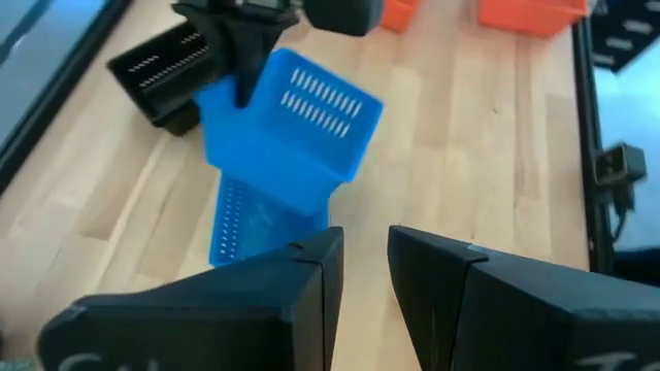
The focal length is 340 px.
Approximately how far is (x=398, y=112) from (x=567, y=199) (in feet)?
0.886

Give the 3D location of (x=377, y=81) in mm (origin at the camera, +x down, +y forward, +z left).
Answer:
(-167, 522, -71)

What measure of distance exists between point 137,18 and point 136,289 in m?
0.431

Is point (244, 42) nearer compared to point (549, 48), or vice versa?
point (244, 42)

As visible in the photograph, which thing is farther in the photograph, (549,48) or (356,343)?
(549,48)

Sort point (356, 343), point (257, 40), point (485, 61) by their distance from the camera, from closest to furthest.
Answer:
point (257, 40)
point (356, 343)
point (485, 61)

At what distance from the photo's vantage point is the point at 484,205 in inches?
17.90

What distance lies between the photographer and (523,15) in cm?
56.2

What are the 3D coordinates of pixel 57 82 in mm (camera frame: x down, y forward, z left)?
(-148, 464, 387)

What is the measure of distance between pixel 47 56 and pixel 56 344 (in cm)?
62.1

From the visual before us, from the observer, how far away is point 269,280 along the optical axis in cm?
5.3

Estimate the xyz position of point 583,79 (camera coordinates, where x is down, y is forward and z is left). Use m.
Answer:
(-0.180, 0.547, -0.415)

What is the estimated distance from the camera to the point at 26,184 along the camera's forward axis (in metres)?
0.418

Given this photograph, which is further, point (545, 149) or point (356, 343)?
point (545, 149)

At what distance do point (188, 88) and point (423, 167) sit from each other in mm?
356

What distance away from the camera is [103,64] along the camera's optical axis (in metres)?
0.498

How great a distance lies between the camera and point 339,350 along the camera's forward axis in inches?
14.66

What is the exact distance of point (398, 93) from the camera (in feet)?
1.693

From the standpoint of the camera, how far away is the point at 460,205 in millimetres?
452

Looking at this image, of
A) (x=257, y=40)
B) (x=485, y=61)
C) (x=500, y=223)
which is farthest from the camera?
(x=485, y=61)

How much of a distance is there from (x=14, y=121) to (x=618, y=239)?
819mm

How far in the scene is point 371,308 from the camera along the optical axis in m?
0.392

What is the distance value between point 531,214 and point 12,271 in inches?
25.47
